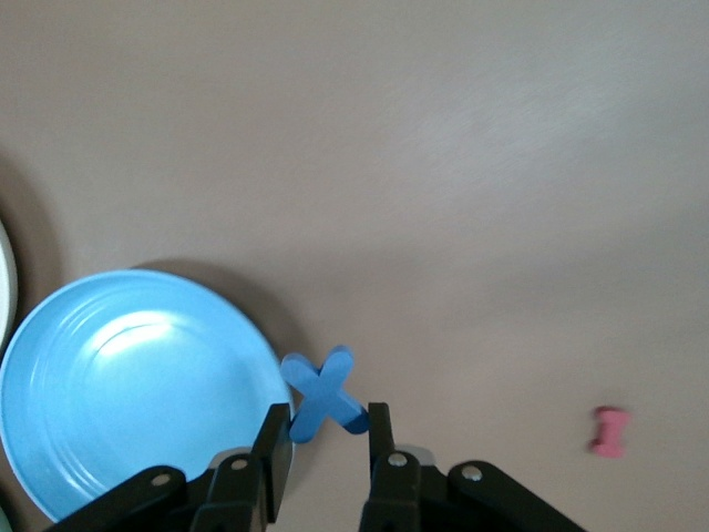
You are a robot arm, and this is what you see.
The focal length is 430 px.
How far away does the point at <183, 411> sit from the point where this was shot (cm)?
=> Estimated at 28.8 cm.
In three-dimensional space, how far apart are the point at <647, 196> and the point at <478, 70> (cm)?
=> 13.1 cm or so.
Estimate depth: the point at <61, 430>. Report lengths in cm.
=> Roughly 29.4 cm.
